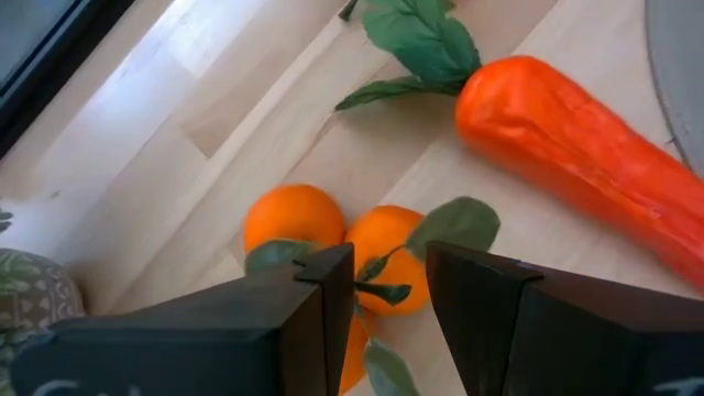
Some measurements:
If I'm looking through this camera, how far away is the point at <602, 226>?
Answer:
Looks like 147mm.
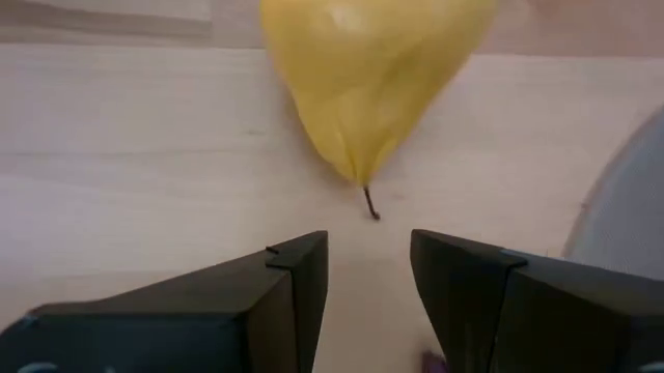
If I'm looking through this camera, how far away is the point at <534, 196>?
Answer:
Looks like 155mm.
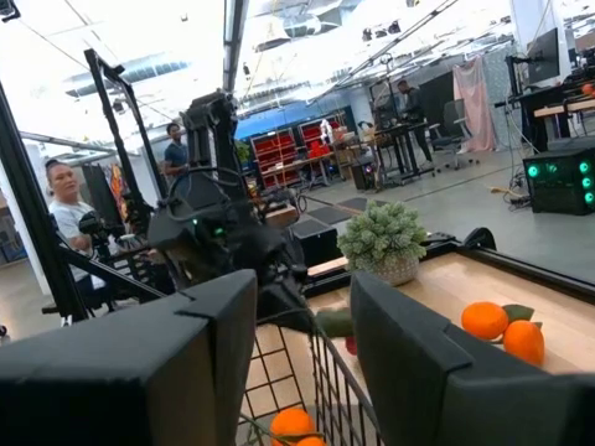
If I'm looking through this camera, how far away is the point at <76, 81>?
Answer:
Looks like 4436mm.
